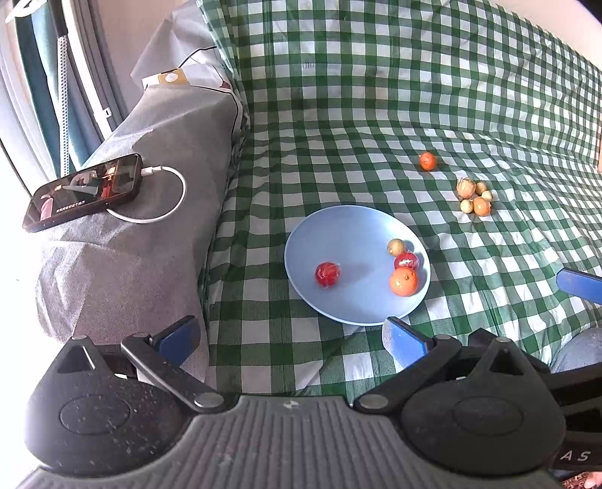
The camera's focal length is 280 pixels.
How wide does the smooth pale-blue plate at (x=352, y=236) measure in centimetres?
Approximately 19.2 centimeters

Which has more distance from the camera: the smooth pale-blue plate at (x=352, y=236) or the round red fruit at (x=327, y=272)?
The smooth pale-blue plate

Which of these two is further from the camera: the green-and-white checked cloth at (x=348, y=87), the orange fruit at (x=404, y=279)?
The green-and-white checked cloth

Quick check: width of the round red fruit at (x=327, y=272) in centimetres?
Approximately 3.0 centimeters

